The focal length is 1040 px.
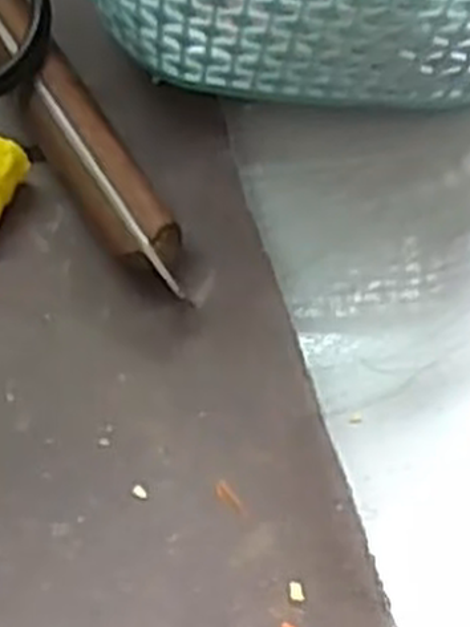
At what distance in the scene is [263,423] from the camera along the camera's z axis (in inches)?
8.02

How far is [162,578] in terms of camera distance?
191 mm

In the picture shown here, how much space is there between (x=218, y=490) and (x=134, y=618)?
2.9 cm

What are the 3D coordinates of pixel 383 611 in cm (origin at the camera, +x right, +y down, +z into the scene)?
(2.7, 5.4, 18.4)

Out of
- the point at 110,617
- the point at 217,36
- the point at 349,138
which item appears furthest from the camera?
the point at 349,138

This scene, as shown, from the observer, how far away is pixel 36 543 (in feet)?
0.634

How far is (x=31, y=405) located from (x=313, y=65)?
8.9 centimetres

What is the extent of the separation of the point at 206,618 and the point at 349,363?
6.1cm

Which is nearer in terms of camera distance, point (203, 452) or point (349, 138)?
point (203, 452)

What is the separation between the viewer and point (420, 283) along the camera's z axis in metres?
0.227

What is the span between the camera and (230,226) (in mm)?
223

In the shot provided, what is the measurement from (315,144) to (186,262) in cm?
4.5

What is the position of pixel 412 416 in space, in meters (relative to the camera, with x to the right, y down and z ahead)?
(0.036, 0.021, 0.212)

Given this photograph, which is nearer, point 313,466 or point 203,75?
point 313,466

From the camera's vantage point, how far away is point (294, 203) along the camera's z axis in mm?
234

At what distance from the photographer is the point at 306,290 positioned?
0.224 meters

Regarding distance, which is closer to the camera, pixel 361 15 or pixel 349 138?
pixel 361 15

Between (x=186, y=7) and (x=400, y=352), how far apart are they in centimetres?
7.9

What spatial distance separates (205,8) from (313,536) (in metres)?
0.101

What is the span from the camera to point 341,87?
22.8 centimetres

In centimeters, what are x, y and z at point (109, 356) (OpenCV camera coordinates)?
(-2.6, 0.9, 21.3)

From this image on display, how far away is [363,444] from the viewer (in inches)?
8.21

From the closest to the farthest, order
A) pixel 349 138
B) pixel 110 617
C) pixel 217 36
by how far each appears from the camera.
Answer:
pixel 110 617, pixel 217 36, pixel 349 138
